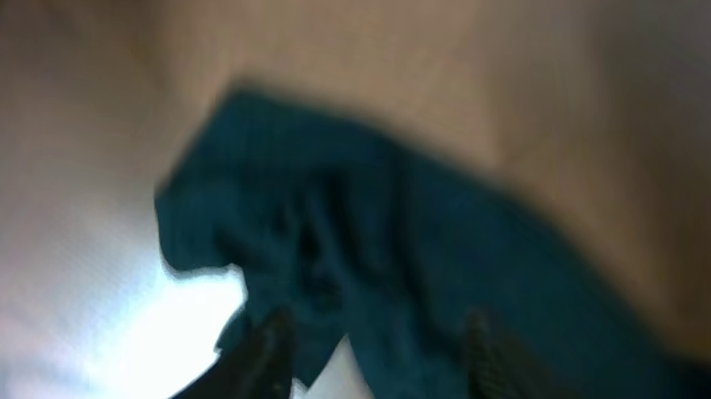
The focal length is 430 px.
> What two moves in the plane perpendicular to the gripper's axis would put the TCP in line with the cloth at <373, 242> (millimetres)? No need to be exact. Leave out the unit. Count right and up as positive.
(-5, -78)
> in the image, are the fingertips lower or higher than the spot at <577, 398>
higher
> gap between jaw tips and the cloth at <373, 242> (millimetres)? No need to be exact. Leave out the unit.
180
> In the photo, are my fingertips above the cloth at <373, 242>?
no
